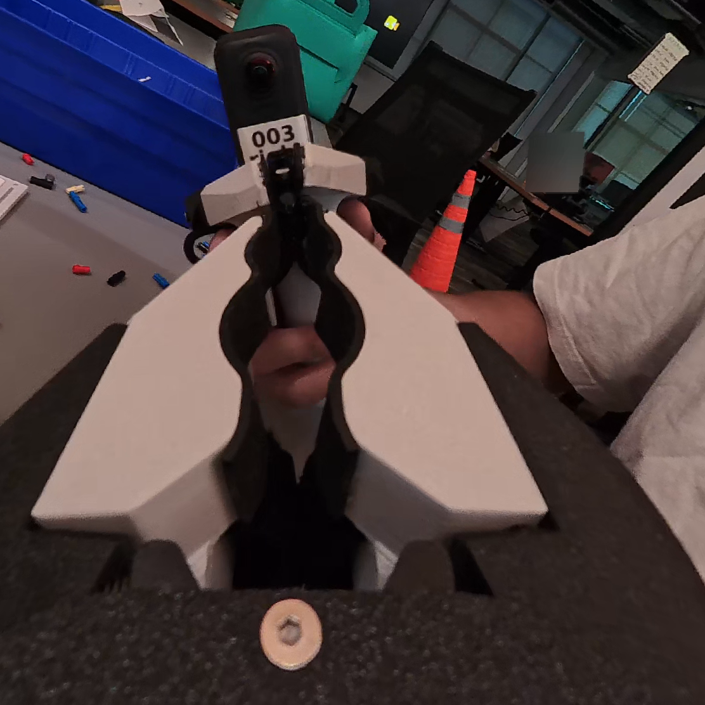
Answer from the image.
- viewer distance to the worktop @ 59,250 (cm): 31.9
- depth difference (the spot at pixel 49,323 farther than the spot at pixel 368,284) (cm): 16.4
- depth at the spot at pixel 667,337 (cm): 39.7
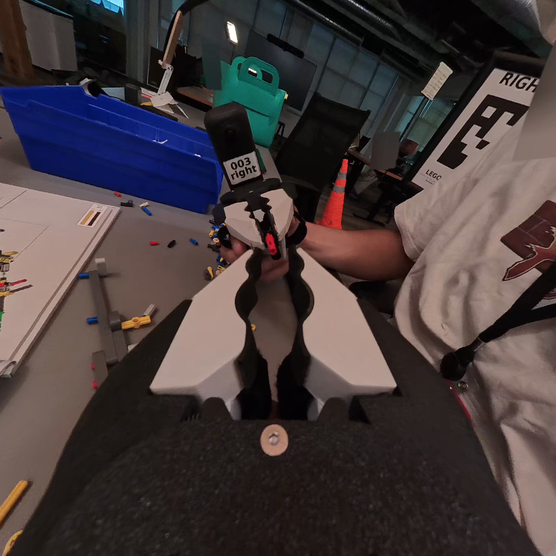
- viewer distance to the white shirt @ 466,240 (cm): 30.5
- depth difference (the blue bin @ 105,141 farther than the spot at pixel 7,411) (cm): 19.5
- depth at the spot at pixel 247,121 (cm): 24.3
